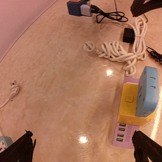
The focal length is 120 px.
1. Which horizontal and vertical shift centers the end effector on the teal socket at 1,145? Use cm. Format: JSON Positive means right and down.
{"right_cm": -22.0, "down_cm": 18.0}
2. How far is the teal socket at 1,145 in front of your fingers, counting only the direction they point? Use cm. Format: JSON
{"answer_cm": 8.0}
